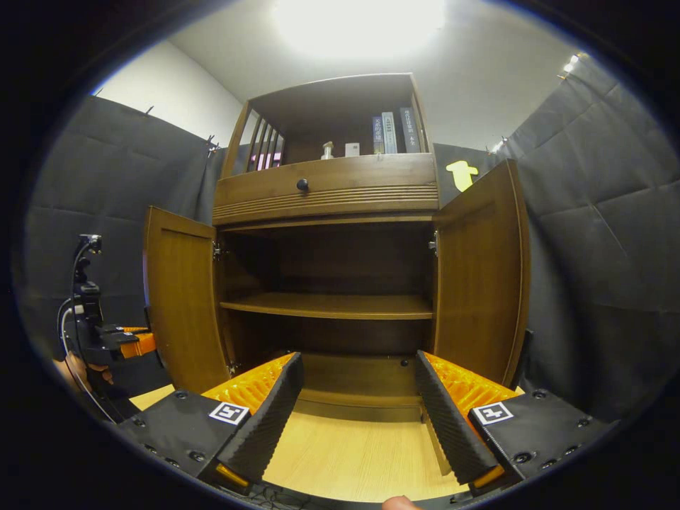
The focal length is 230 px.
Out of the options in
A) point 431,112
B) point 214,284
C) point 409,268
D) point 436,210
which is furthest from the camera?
point 431,112

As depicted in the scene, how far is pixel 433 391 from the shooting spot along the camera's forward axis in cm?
9.4

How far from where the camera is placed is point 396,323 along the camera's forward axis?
83.0 cm

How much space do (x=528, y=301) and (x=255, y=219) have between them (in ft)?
1.700

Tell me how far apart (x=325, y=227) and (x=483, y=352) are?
428 mm

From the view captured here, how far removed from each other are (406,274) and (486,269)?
594mm

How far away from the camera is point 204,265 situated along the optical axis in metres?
0.515

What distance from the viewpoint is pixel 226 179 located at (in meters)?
0.530

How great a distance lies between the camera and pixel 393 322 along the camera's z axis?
0.833 m

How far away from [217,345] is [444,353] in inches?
22.48

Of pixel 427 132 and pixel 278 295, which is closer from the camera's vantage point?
pixel 427 132

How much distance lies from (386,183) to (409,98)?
1.611 ft

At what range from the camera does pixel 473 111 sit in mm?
1175

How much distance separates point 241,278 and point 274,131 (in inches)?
28.93

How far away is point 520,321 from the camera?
0.131 m

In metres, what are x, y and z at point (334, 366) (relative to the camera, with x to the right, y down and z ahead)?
(-0.027, 0.447, 0.717)

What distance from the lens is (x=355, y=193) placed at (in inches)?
17.68

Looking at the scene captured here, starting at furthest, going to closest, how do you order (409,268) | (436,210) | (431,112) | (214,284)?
(431,112)
(409,268)
(214,284)
(436,210)

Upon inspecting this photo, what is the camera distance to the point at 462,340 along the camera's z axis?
0.860 feet

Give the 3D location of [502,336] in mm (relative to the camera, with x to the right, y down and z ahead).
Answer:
(144, 83, 154)

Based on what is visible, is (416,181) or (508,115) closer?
(416,181)

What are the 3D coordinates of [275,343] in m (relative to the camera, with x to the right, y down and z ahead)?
(-0.270, 0.404, 0.833)

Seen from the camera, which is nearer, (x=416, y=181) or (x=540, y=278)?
(x=416, y=181)
